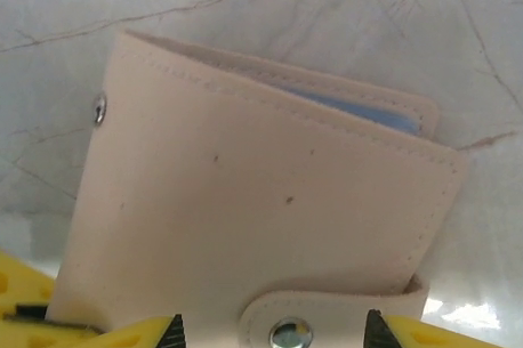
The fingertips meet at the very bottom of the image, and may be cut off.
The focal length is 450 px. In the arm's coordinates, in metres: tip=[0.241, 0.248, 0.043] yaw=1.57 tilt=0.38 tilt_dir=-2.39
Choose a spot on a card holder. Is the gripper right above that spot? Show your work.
Card holder: pixel (258, 194)
Spot straight below the gripper: (283, 320)
Gap right in the image ≈ -0.005 m
Gap up in the image ≈ 0.030 m
Image right, in the arm's axes = (cos(yaw), sin(yaw)) = (cos(1.57), sin(1.57)) = (0.001, 1.000)
Image up, in the arm's axes = (-sin(yaw), cos(yaw)) = (-1.000, 0.001)
Move = gap right × image right + gap up × image up = -0.005 × (0.001, 1.000) + 0.030 × (-1.000, 0.001) = (-0.030, -0.005) m
Target = tip + move = (0.241, 0.248) + (-0.030, -0.005) = (0.211, 0.243) m
Distance to move = √((-0.030)² + (-0.005)²) = 0.030 m
Lined up (within 0.02 m)? 0.030 ≥ 0.02, so no
